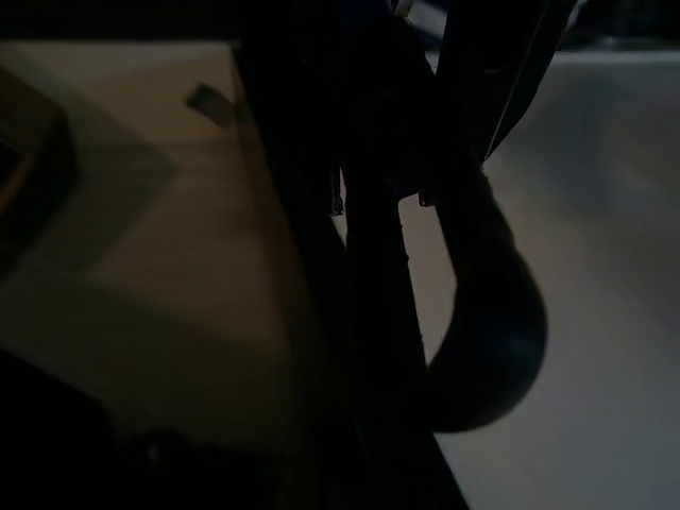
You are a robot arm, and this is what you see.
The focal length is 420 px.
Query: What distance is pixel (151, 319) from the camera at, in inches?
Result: Around 33.4 in.
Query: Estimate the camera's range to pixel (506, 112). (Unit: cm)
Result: Estimated at 7.0 cm.
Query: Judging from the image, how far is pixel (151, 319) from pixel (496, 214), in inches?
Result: roughly 35.4 in
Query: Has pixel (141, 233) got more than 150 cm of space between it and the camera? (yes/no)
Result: no
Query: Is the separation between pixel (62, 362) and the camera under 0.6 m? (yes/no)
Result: no
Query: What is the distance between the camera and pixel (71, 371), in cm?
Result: Somewhere near 86.5 cm.
